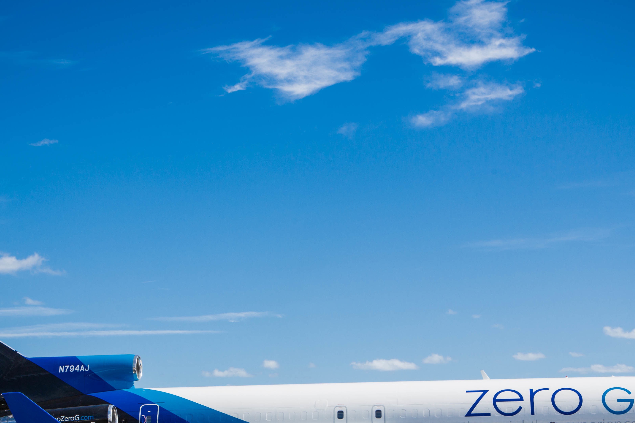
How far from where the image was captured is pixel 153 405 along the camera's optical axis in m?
27.5

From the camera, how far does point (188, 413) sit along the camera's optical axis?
27.5 m

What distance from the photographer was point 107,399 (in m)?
27.5

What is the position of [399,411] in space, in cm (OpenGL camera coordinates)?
(229, -558, -2615)

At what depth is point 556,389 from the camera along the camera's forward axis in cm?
2548

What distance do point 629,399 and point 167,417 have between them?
12940 mm

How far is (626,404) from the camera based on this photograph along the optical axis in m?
25.1

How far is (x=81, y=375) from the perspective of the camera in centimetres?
2786

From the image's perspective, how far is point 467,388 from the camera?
2620cm

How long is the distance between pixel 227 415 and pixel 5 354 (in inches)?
266

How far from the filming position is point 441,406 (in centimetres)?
2607

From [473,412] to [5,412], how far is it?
13.1 metres

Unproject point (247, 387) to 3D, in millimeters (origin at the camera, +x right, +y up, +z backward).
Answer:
(-2107, -5325, -28420)

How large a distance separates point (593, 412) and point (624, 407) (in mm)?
823

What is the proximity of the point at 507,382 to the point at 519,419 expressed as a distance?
1263 millimetres

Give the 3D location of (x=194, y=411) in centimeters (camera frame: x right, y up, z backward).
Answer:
(-362, -587, -2756)

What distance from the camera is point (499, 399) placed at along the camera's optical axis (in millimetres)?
25597

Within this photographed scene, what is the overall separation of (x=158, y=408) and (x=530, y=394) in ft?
34.9
